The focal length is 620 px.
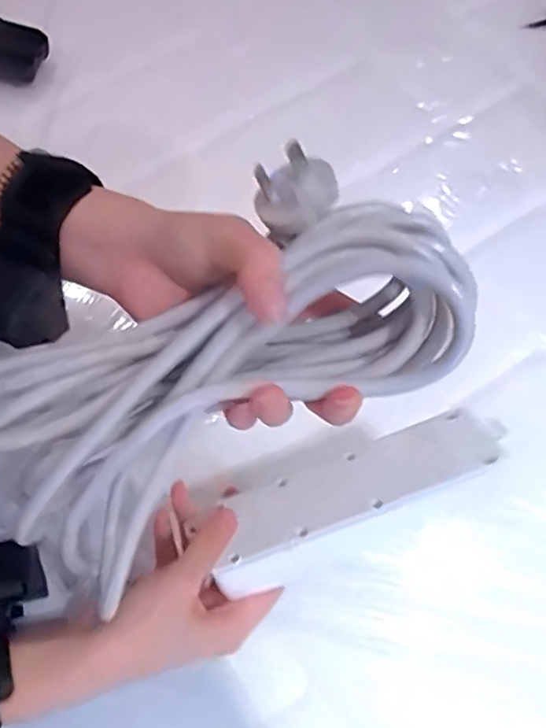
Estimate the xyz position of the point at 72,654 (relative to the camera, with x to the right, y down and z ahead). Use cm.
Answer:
(-9.9, 14.3, 28.5)

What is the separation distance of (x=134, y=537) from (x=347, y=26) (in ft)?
1.915

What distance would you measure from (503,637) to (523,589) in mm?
36

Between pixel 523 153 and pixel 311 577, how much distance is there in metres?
0.429

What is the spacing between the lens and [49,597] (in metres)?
0.341

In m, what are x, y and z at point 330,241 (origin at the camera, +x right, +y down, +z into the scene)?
(0.021, -0.047, 0.251)

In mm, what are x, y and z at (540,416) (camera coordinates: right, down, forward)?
(198, 42, 497)

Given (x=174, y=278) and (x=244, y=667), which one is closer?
(x=174, y=278)

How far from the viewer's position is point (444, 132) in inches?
23.79

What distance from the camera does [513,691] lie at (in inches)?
16.96

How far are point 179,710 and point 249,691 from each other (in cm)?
6.8

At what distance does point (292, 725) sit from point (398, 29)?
2.115ft

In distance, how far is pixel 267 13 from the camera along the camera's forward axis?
0.665 metres

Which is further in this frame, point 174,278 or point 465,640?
point 465,640

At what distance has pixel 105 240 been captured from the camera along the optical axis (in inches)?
11.27

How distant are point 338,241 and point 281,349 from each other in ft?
0.188

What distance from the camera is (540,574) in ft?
1.491

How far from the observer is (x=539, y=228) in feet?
1.878

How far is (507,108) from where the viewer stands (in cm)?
63.0

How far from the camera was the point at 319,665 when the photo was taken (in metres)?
0.412
